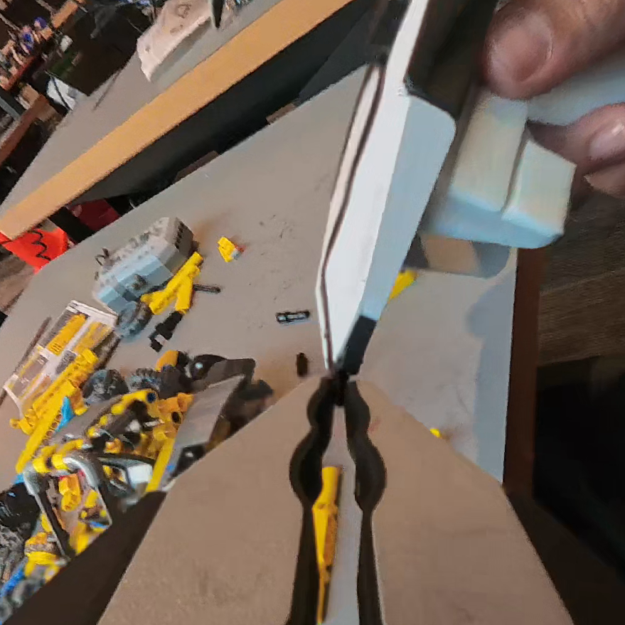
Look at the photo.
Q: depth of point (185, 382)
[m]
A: Somewhere near 0.304m.
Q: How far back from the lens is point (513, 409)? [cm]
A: 23.3cm.
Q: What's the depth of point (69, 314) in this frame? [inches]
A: Roughly 26.8in.
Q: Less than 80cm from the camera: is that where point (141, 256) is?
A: yes
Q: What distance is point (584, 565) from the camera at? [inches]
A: 2.9in from the camera.
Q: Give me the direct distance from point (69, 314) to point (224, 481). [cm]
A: About 64.2cm apart.
